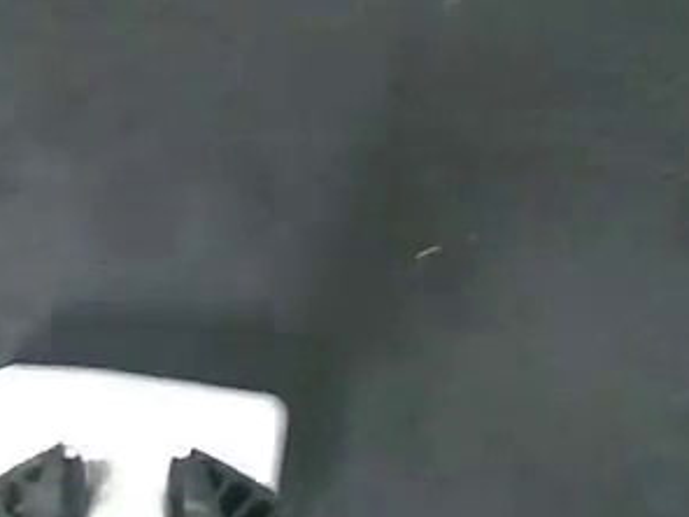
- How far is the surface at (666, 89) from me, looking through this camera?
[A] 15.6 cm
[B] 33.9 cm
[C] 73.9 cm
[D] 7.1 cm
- [A]
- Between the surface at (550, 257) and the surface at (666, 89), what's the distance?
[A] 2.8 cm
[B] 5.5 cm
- [A]
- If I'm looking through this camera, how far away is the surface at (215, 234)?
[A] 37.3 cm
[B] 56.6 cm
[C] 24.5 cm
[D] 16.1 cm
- [D]
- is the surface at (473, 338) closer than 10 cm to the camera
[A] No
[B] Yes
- [A]
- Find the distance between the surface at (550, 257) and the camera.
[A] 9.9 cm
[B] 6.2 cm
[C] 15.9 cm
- [C]
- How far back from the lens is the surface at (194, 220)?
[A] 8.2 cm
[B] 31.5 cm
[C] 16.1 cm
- [C]
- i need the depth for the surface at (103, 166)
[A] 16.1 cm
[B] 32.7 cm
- [A]
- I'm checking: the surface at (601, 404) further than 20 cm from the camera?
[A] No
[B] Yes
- [A]
